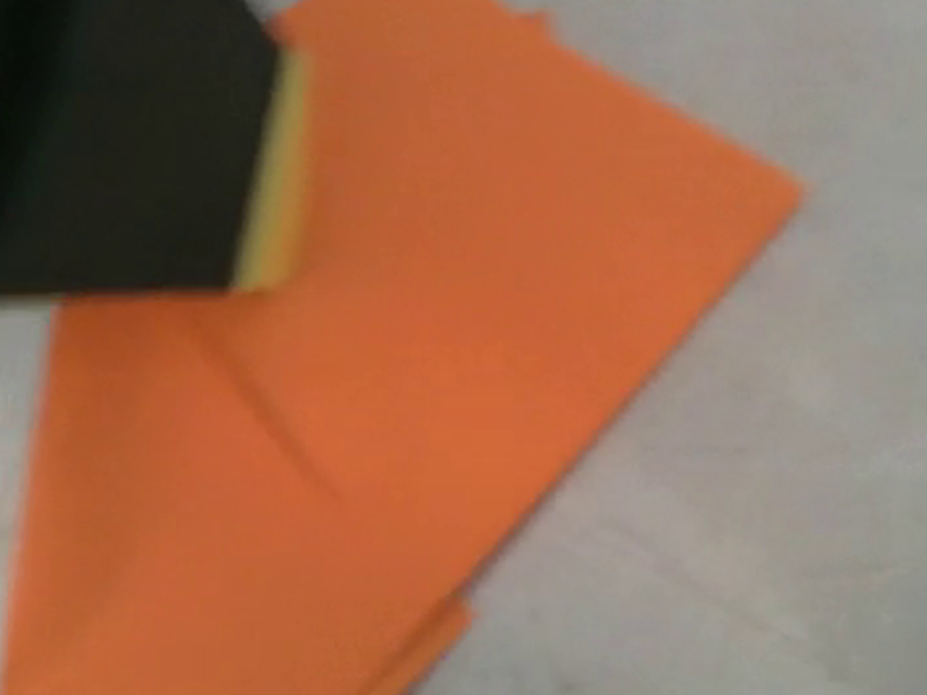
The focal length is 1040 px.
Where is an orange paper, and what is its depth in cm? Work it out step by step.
Position in the image: (277, 477)
Opposite edges: (55, 337), (443, 644)
Span in the image = √((443 − 55)² + (644 − 337)²) = 495 px
Real span ≈ 8.8 cm
Depth = focal length × real span / span in the image = 1040 × 8.8 / 495 = 18.5 cm
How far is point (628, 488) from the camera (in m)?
0.168
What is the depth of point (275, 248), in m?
0.143
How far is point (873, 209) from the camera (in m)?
0.180
